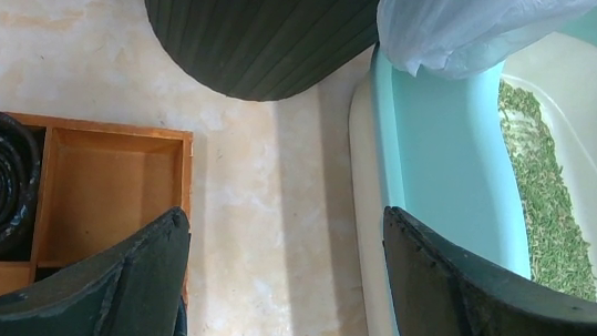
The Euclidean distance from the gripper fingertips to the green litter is 40.4 centimetres.
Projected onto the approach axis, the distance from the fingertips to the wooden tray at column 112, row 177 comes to 11.0 centimetres.
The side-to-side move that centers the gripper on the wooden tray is 12.6 centimetres to the left.
